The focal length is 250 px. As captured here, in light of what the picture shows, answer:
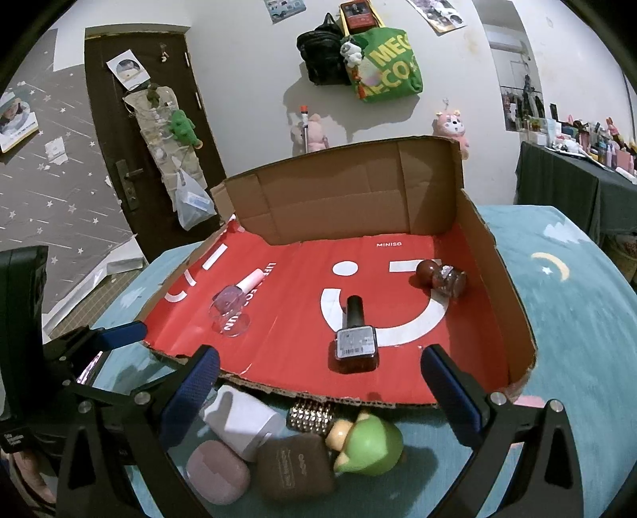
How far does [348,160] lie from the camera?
295 mm

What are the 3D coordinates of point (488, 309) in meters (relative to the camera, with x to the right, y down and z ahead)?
(0.138, 0.027, 0.163)

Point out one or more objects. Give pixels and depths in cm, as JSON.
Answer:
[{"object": "lilac nail polish bottle", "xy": [235, 297], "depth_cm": 28.4}, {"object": "dark red nail polish bottle", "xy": [355, 345], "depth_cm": 18.2}, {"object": "brown case", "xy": [295, 466], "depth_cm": 12.0}, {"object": "pink case", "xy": [217, 472], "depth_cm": 11.2}, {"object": "white charger", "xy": [243, 418], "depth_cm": 15.0}, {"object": "cut-open cardboard box", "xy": [350, 191], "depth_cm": 32.3}]

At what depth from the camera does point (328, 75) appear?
2.798ft

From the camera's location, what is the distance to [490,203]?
1.104 m

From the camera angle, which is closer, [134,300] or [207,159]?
[134,300]

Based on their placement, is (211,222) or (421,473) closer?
(421,473)

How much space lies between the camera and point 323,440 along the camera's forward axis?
136 mm

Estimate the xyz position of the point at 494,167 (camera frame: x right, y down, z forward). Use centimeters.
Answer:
(94.7, -59.3, 97.3)

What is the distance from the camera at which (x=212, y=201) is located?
118.6 centimetres

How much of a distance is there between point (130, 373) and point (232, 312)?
18.1 cm

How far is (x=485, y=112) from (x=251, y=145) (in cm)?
137.4

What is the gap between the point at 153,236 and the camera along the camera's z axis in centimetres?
98.8

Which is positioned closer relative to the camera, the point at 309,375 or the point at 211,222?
the point at 309,375

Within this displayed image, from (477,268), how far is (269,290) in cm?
24.3

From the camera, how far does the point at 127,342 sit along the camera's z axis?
6.53 inches

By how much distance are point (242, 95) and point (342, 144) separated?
69.7 cm

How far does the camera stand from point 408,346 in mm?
191
